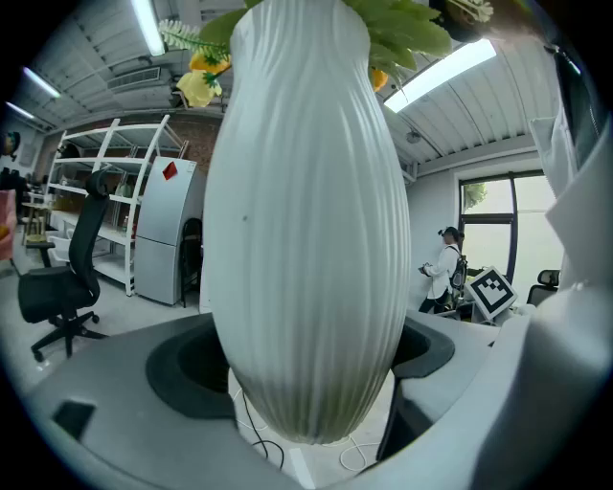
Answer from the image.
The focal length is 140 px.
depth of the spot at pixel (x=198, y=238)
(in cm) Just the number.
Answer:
159.5
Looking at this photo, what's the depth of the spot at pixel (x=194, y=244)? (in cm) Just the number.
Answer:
147.1
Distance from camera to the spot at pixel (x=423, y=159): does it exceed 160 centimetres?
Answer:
yes
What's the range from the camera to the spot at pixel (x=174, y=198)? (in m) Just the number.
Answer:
1.096
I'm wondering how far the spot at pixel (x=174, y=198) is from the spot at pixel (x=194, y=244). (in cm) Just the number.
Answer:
59.1
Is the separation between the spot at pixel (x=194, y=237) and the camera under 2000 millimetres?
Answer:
yes
